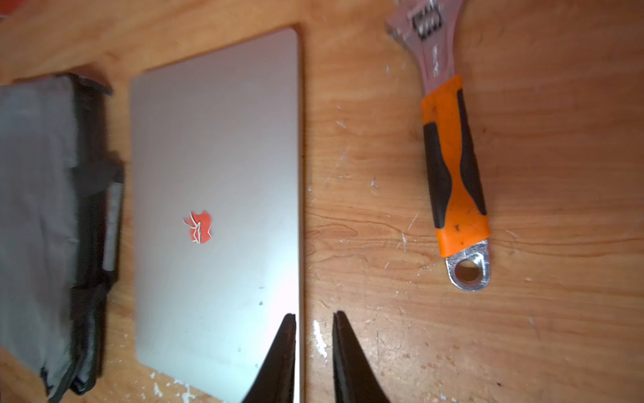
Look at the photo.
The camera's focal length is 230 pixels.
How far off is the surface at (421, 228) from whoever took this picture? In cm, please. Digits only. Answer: 15.1
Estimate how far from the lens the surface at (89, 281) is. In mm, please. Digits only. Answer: 294
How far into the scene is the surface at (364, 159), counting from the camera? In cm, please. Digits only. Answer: 16.4
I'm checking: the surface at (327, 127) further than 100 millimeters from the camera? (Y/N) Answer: Y
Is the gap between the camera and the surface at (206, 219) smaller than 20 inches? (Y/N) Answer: Y
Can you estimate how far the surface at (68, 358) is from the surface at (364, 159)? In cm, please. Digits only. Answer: 44.2
